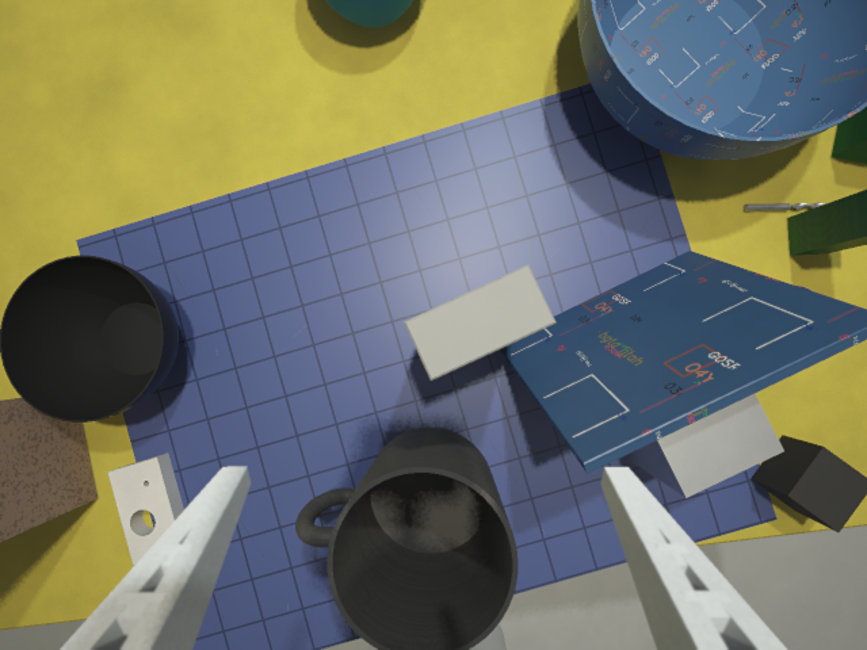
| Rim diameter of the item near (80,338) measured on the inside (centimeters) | 10.0 |
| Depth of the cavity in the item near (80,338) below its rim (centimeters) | 5.3 |
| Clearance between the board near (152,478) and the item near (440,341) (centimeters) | 20.3 |
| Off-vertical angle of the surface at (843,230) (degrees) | 0 |
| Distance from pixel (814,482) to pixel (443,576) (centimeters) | 23.6 |
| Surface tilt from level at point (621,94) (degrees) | 87 |
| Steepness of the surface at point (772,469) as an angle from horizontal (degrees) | 90 |
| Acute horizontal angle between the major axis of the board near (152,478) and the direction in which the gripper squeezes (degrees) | 73 |
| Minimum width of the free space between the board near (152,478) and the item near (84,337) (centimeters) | 4.2 |
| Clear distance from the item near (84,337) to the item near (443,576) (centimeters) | 12.0 |
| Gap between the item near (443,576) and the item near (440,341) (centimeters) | 4.5 |
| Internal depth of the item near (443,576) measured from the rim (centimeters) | 11.1 |
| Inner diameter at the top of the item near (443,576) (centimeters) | 8.6 |
